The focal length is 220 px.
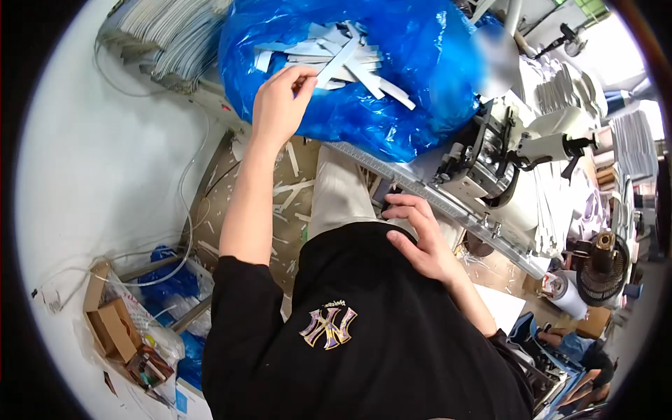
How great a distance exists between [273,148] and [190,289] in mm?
1048

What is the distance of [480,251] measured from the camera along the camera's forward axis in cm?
108.8

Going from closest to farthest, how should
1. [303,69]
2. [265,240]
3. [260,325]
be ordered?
1. [260,325]
2. [303,69]
3. [265,240]

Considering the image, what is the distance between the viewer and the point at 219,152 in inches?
41.77

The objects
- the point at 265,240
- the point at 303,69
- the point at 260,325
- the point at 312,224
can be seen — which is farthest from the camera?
the point at 312,224

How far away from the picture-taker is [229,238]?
297mm

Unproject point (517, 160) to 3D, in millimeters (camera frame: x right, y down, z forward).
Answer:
(325, -88, 299)

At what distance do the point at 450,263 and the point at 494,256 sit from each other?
4.550 feet

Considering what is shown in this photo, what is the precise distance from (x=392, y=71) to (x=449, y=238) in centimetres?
47.3

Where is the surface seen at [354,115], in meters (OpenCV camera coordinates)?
(0.021, -0.191, 0.420)

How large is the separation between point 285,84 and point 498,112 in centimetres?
42.4

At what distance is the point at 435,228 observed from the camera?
30.9 cm

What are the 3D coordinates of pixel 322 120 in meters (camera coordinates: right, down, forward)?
(-0.047, -0.185, 0.434)

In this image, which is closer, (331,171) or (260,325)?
(260,325)

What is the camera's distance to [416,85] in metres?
0.392

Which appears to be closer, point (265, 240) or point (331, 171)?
point (265, 240)

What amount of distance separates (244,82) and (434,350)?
501 millimetres

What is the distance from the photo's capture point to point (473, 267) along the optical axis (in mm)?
1240

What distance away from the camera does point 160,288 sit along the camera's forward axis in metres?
0.675

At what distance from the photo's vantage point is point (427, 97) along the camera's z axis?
396 millimetres

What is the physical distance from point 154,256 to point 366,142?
3.771 ft

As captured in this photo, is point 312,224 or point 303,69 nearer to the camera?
point 303,69

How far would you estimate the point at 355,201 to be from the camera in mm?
588
